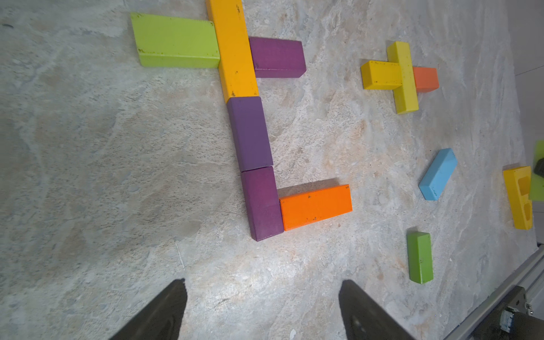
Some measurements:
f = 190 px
For the next grasp on the purple crossbar block @ <246, 114>, shift left or shift right?
A: right B: left

B

How deep is the purple crossbar block @ <246, 114> relative to the fingertips, in the gripper's pointing direction?
A: 37.4 cm B: 10.7 cm C: 70.1 cm D: 20.0 cm

B

sideways offset the orange foot block @ <306, 208> vs gripper
A: left 4.1 cm B: right 4.1 cm

B

Determine the axial distance between the fingertips and the orange foot block @ <306, 208>.
A: 8.9 cm B: 12.9 cm C: 18.7 cm

A

how far up or down should you move the gripper, in its own frame, to line up on the purple crossbar block @ <246, 114>?
A: down 6.1 cm B: up 6.1 cm

B

